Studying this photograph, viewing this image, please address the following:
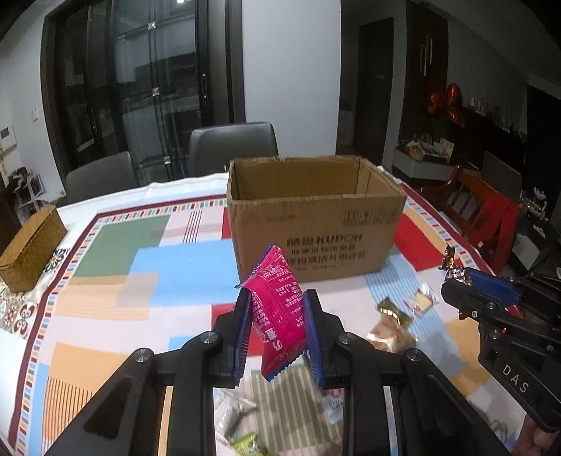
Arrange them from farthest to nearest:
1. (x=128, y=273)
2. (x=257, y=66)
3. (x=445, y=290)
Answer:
(x=257, y=66) > (x=128, y=273) > (x=445, y=290)

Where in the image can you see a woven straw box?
[32,253]

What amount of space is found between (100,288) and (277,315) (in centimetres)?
39.6

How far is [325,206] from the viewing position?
0.840 ft

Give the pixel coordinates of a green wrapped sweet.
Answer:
[251,446]

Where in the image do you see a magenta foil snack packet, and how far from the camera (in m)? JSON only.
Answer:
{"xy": [279, 312], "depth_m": 0.110}

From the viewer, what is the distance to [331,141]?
140.9 centimetres

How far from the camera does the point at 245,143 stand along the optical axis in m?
0.893

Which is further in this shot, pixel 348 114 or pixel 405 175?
pixel 348 114

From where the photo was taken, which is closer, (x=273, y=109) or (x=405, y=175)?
(x=273, y=109)

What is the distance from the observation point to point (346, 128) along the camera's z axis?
3246 millimetres

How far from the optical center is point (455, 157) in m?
2.078

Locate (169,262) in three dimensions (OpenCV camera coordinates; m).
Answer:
(-0.202, 0.061, 0.375)

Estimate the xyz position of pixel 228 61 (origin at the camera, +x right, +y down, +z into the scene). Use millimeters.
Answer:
(-300, -988, 1049)

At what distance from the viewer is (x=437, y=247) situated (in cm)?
40.0

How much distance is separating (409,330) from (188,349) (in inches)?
12.17

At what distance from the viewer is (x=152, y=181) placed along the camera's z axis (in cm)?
149.6

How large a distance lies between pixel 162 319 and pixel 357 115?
144.27 inches

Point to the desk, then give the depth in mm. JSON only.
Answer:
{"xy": [104, 279], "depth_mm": 331}

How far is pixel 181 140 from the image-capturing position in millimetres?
1367

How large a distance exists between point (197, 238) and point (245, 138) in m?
0.605

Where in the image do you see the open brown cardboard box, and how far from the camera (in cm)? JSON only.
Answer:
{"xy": [317, 227], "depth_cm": 27.3}
